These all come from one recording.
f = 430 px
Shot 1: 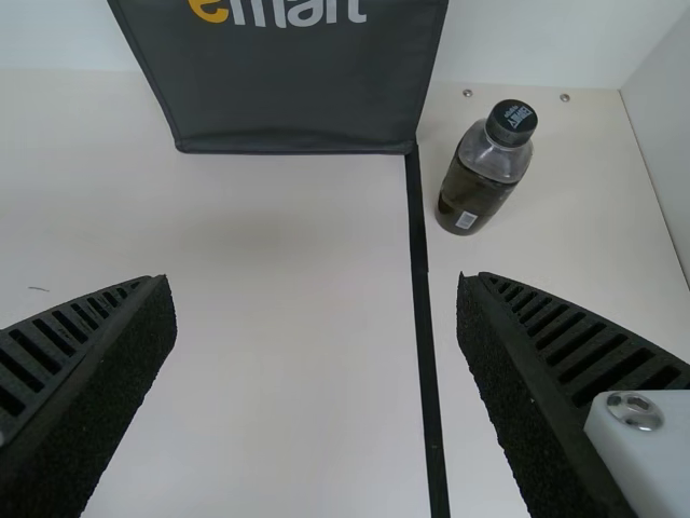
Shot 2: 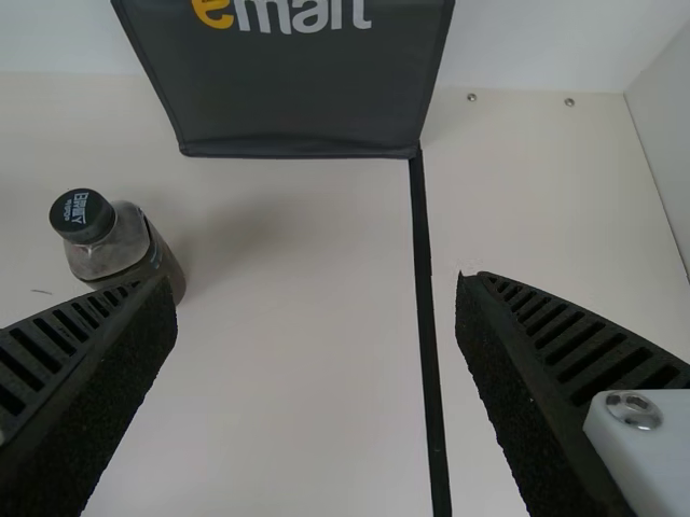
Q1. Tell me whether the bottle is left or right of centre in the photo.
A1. left

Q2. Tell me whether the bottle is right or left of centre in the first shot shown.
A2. right

